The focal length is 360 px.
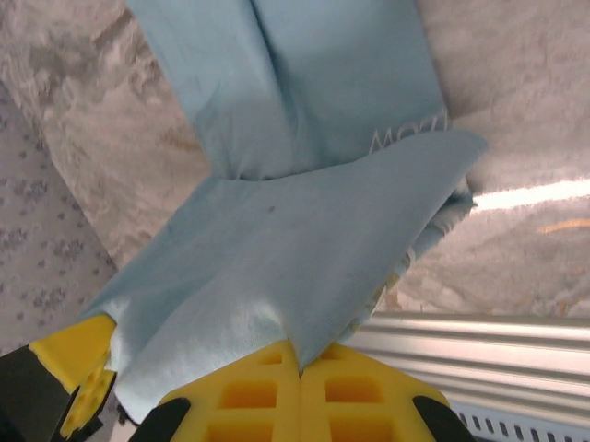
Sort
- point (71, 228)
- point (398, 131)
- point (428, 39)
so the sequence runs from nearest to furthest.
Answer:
point (428, 39) → point (398, 131) → point (71, 228)

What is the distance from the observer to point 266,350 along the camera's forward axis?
8.4 centimetres

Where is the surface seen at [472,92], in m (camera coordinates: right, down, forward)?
(0.099, -0.072, 0.200)

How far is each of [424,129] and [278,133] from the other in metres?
0.106

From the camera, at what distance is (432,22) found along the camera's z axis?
0.195 meters

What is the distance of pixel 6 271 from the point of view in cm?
56.1

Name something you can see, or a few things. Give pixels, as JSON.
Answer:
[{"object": "t-shirt", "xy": [304, 239]}]

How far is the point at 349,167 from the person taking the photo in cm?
22.2

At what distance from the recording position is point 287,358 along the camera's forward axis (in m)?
0.080

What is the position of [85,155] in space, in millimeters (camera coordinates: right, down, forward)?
(-292, -92, 495)

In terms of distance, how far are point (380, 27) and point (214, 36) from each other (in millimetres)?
126

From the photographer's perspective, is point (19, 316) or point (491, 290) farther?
point (19, 316)

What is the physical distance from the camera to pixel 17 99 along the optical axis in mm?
533

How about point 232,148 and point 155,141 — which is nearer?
point 232,148

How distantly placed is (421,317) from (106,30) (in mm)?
396

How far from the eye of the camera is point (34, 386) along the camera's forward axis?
0.183 meters

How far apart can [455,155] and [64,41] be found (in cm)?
43.7

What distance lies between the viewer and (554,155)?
0.192m
